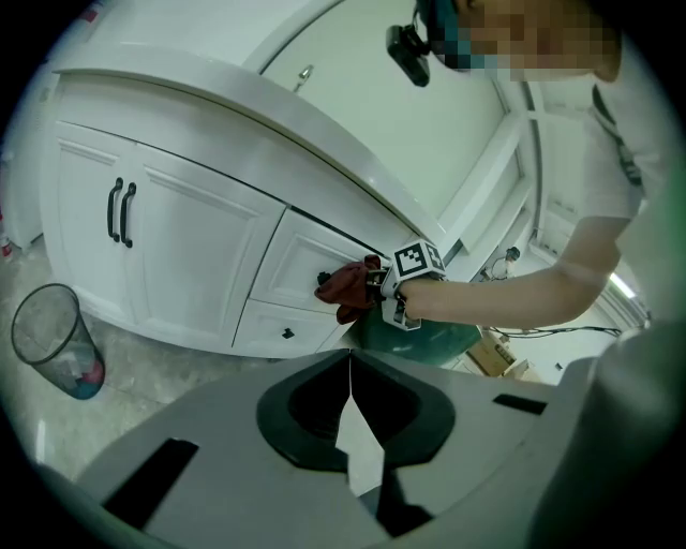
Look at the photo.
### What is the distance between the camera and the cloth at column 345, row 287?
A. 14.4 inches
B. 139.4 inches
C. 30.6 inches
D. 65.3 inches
A

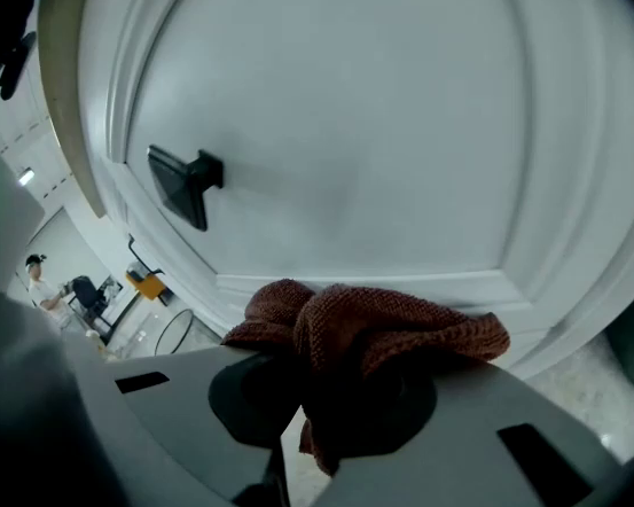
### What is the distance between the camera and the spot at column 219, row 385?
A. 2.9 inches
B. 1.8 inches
B

